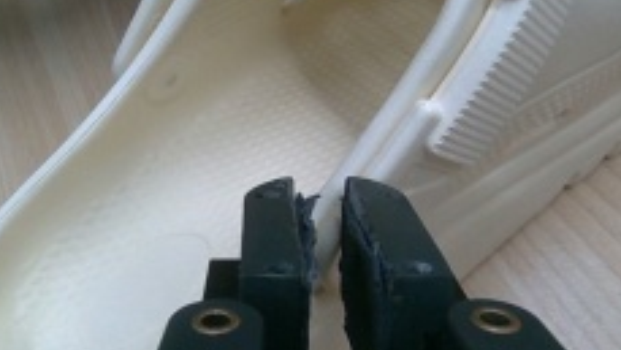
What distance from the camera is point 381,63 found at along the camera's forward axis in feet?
0.68

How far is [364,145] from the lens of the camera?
0.11 meters

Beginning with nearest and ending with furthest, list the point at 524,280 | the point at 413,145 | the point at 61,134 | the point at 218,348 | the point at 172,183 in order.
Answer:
the point at 218,348 < the point at 413,145 < the point at 524,280 < the point at 172,183 < the point at 61,134

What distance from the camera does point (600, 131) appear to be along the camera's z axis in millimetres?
166

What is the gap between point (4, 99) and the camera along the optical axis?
0.25 meters

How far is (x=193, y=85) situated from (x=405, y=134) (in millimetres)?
109

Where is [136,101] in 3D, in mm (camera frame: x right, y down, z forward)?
(-55, -23, 183)

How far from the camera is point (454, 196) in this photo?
0.432ft

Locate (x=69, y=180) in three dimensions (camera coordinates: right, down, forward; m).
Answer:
(-0.077, 0.002, 0.184)

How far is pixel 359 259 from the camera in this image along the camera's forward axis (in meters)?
0.09

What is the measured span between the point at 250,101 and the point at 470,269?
0.305 feet

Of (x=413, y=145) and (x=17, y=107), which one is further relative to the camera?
(x=17, y=107)

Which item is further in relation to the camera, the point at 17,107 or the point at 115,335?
the point at 17,107

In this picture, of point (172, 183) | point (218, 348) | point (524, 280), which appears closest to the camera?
point (218, 348)

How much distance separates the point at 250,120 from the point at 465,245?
87 millimetres

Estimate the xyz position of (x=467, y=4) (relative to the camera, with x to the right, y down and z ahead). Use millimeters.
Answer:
(26, -28, 101)

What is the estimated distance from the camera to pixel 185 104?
0.648 ft

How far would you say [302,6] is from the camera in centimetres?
20.0

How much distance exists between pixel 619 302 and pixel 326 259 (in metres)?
0.09

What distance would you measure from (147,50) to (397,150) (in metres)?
0.10

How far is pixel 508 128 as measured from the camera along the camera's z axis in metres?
0.12

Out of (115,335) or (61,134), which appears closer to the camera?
(115,335)

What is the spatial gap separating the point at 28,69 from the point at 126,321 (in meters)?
0.14
